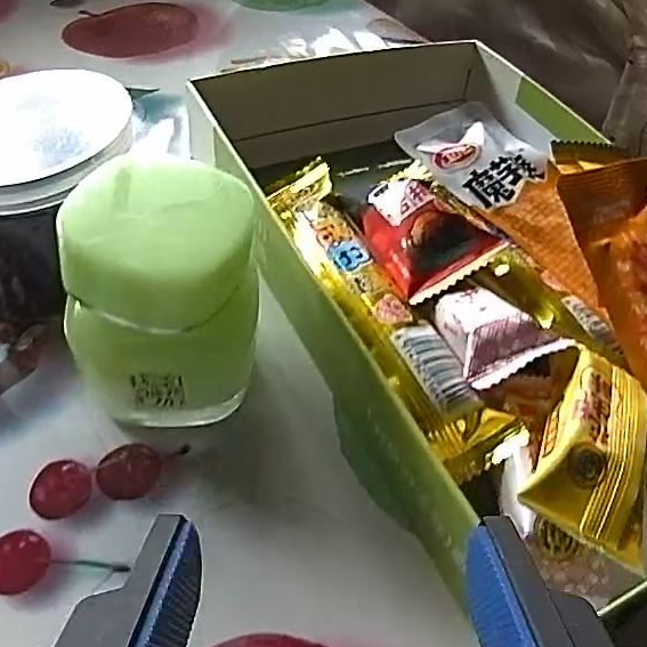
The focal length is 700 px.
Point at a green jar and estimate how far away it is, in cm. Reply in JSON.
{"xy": [158, 263], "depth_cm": 16.0}
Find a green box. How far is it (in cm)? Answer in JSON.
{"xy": [277, 113], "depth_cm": 29.0}
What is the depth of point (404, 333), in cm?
20.0
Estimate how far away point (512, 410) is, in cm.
18.9
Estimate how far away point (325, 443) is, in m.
0.207
